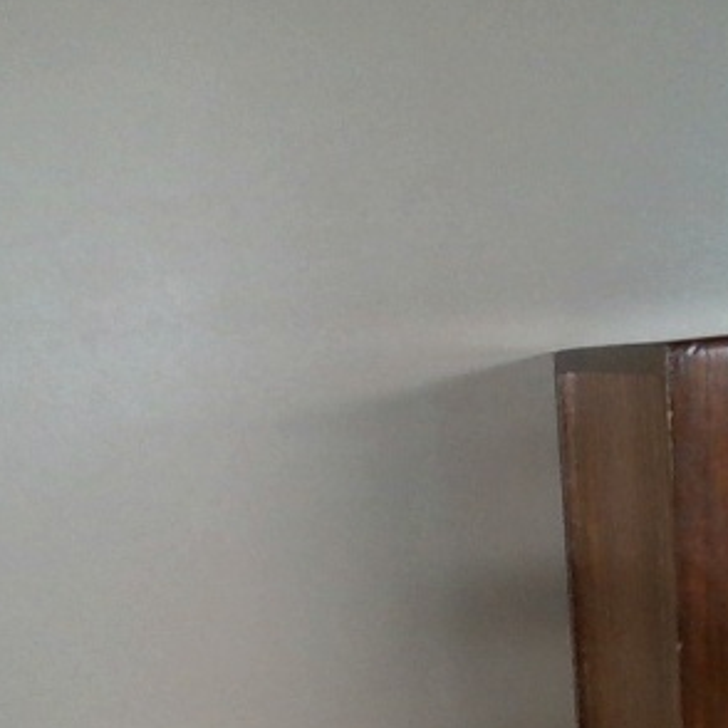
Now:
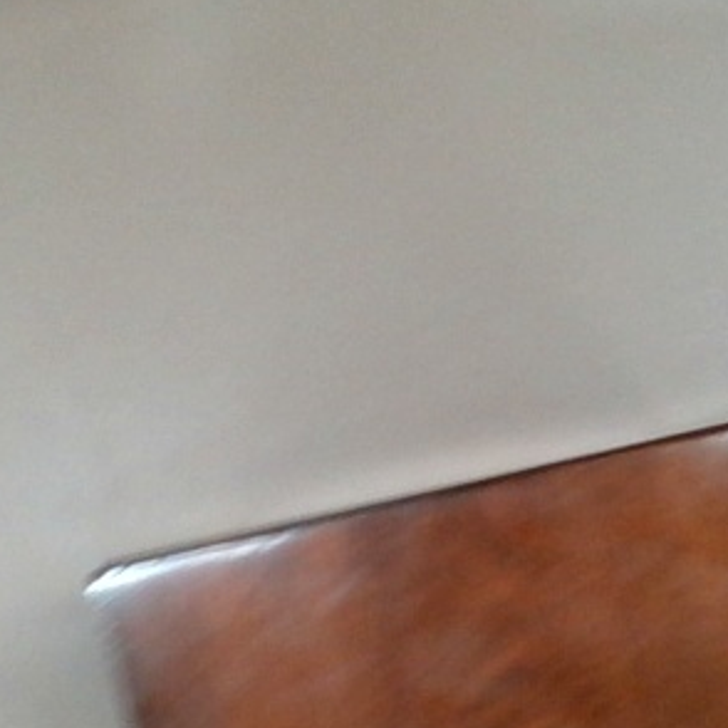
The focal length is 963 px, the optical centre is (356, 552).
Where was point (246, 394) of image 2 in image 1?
[588, 210]
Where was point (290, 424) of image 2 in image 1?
[630, 249]
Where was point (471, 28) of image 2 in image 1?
out of view
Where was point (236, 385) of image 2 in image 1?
[580, 198]
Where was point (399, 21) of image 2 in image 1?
out of view
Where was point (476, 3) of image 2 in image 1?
out of view
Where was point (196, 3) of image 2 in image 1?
out of view
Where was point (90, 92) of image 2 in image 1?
out of view
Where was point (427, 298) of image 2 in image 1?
out of view
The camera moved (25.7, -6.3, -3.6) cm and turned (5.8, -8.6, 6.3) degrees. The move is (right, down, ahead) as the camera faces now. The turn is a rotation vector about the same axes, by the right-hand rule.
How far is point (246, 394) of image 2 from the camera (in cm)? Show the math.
In image 1: (588, 210)
Lens distortion: small
Without the rotation = (588, 210) rotated by (-5.8, 8.6, -6.3) degrees = (702, 272)
Parallax in x = 702 − 246 = 456 px
Pixels from centre = 702 − 356 = 346 px
Depth = (focal length × move right − pixels from centre × move ahead) ÷ parallax = (963 × 25.7 − 346 × (-3.6)) ÷ 456 = (24749.1 − (-1245.6)) ÷ 456 = 25994.7 ÷ 456 = 57.0 cm
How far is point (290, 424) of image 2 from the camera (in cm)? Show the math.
In image 1: (630, 249)
Lens distortion: small
Without the rotation = (630, 249) rotated by (-5.8, 8.6, -6.3) degrees = (752, 304)
Parallax in x = 752 − 290 = 462 px
Pixels from centre = 752 − 356 = 396 px
Depth = (focal length × move right − pixels from centre × move ahead) ÷ parallax = (963 × 25.7 − 396 × (-3.6)) ÷ 462 = (24749.1 − (-1425.6)) ÷ 462 = 26174.7 ÷ 462 = 56.7 cm
